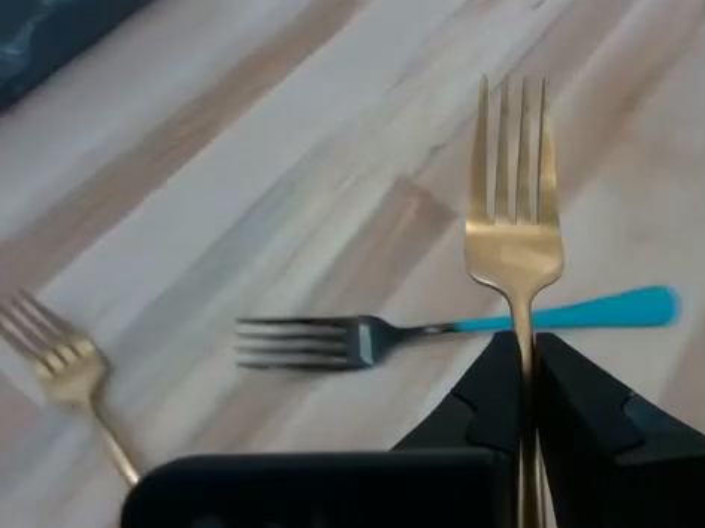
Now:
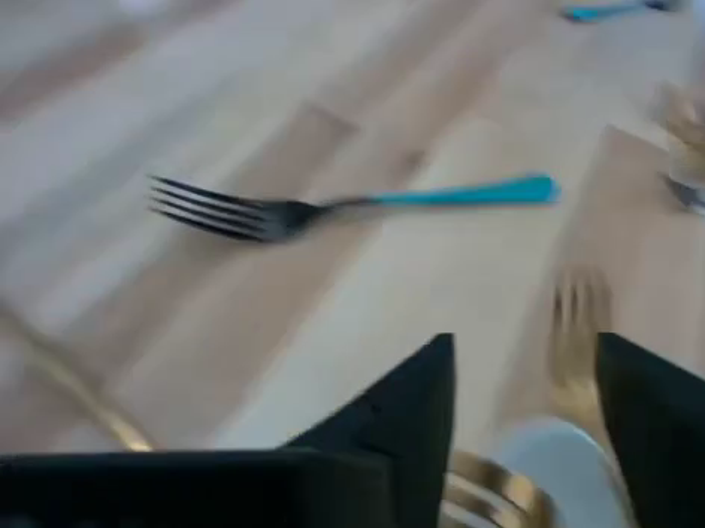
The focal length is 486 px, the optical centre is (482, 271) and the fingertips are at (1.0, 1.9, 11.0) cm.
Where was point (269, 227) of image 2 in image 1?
[346, 349]
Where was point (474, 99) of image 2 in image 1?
[599, 159]
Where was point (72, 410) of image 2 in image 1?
out of view
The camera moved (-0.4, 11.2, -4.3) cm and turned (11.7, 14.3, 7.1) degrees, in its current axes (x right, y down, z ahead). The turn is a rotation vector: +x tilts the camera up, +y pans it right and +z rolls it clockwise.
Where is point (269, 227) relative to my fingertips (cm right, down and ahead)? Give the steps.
Same point in image 1: (346, 349)
Lens distortion: small
Corrected for the turn = (346, 349) rotated by (-11.7, -14.3, -7.1) degrees = (208, 500)
Shift in y = 500 - 227 = 273 px
Pixels from centre = 500 - 271 = 229 px
Depth = (focal length * move down - pixels from centre * move ahead) / shift = (486 * 11.2 - 229 * (-4.3)) / 273 = (5443.2 - (-984.7)) / 273 = 6427.9 / 273 = 23.5 cm
Right of the camera = (x - centre x) * depth / focal length = (269 - 482) * 23.5 / 486 = -10.3 cm
Down from the camera = (y - centre y) * depth / focal length = (227 - 271) * 23.5 / 486 = -2.1 cm
Offset = (right, down, depth) - fingertips = (-10.3, -2.1, 23.5) - (1.0, 1.9, 11.0) = (-11.3, -4.0, 12.5) cm
Is that point where the fingertips would close? no
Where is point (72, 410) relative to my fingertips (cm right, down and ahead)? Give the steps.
Same point in image 1: out of view, so can't triangulate
Estimated depth: about 17.0 cm
Right of the camera: about -14.6 cm
Down from the camera: about 5.0 cm
Offset = (right, down, depth) - fingertips = (-14.6, 5.0, 17.0) - (1.0, 1.9, 11.0) = (-15.6, 3.1, 6.0) cm
Is that point where the fingertips would close? no
